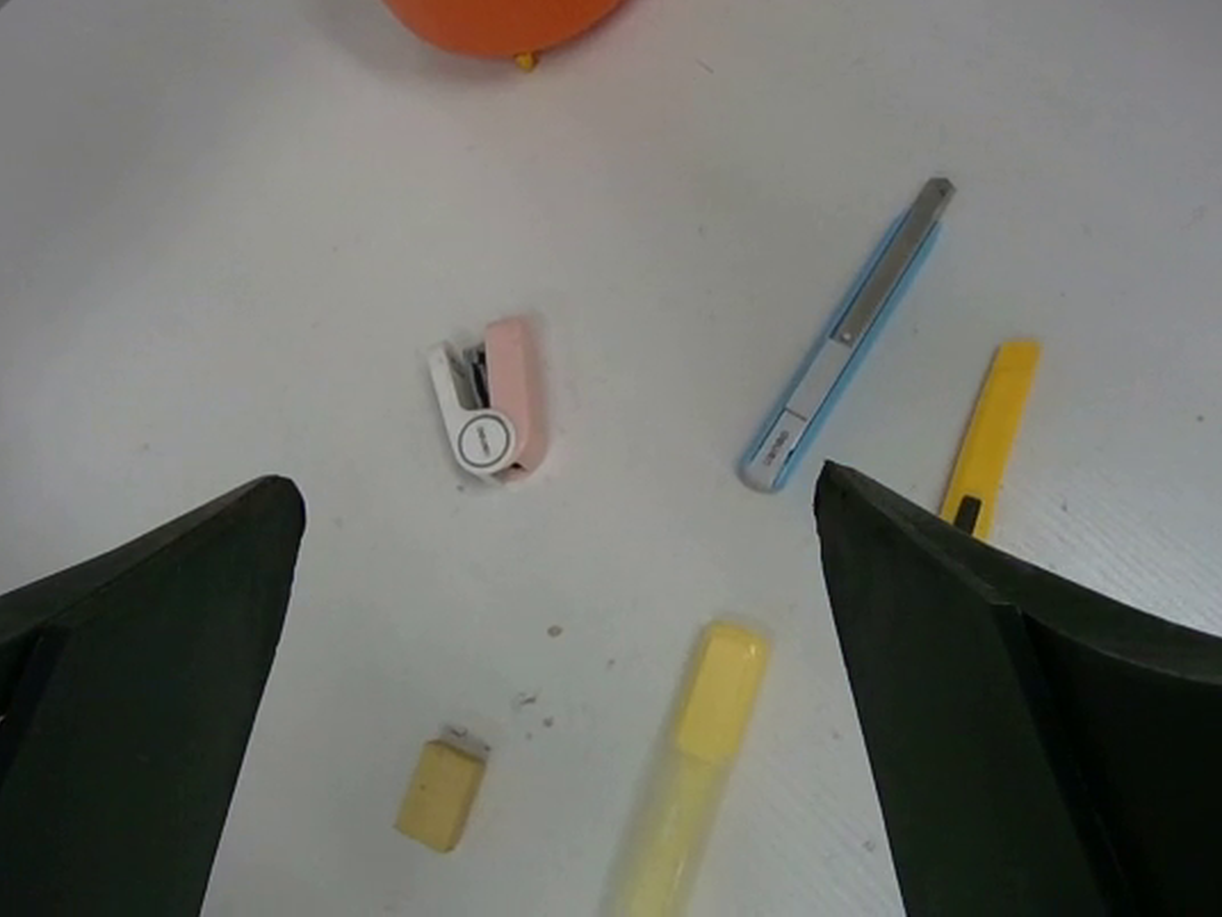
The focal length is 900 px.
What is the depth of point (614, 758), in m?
0.321
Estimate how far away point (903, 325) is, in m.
0.343
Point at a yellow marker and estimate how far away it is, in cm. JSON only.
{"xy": [666, 842], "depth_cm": 30.3}
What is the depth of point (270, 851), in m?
0.343
